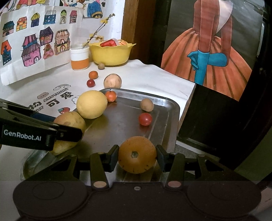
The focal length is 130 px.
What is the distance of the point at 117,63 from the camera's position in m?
0.51

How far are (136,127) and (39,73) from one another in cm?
42.1

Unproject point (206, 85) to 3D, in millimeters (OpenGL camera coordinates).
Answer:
(444, 207, -718)

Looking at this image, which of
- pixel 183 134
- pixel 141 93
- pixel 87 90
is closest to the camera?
pixel 141 93

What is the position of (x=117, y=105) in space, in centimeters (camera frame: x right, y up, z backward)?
(-4.5, 2.7, -28.7)

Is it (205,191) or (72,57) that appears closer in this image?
(205,191)

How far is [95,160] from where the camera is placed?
8.3cm

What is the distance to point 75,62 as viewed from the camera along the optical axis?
0.44 m

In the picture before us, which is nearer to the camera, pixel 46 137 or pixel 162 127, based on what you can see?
pixel 46 137

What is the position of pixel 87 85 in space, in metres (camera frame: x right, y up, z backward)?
(-0.147, 0.095, -0.348)

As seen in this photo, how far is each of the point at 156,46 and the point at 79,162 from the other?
83.3cm

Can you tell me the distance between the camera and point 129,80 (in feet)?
1.39

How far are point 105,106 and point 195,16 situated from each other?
748 millimetres

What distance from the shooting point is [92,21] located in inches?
17.65

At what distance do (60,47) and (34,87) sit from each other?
0.19 m

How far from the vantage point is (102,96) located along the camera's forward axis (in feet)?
0.76

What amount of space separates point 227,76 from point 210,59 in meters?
0.15

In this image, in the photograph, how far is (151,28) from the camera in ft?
2.16

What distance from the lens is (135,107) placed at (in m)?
0.29

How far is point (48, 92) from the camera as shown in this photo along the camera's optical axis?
31.2 cm

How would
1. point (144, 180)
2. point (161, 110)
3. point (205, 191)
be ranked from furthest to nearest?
point (161, 110), point (144, 180), point (205, 191)

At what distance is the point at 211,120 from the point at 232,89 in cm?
28.5

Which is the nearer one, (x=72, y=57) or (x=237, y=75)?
(x=72, y=57)
